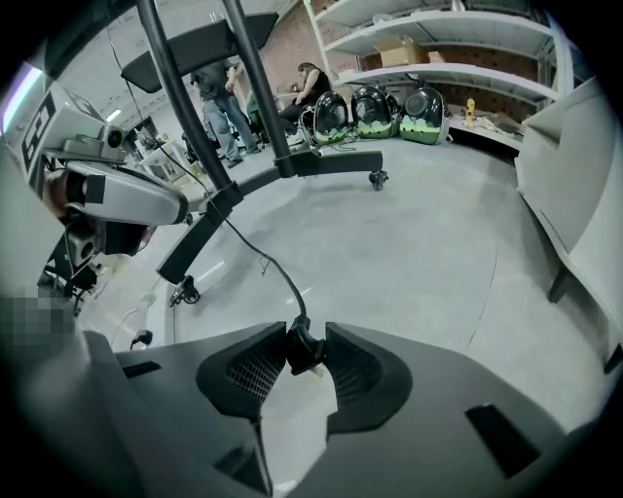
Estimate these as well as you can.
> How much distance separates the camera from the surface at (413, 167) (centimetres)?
about 48.4 cm
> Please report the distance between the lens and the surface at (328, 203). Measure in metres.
about 0.410 m
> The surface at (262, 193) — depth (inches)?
about 23.3 in
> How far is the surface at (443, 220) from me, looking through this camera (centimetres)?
about 27.3 cm
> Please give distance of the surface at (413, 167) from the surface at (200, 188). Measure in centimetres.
about 188.3 cm
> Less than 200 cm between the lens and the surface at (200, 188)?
yes
